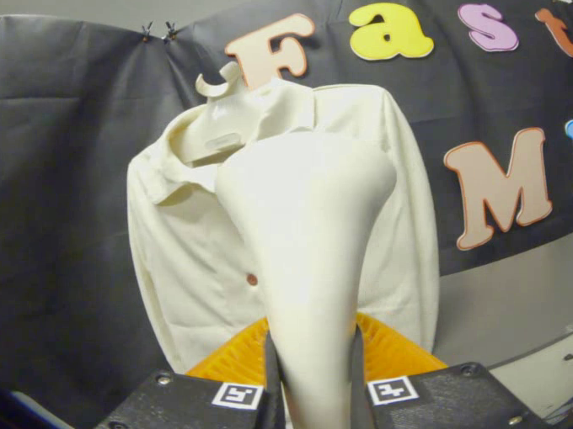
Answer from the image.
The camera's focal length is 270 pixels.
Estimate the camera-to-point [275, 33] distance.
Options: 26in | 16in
26in
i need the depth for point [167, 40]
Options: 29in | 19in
29in
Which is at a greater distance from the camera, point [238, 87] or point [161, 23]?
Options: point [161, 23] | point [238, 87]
point [161, 23]
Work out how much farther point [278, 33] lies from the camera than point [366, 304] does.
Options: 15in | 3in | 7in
15in
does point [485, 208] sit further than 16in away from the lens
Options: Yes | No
Yes
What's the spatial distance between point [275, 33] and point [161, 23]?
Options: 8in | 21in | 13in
21in
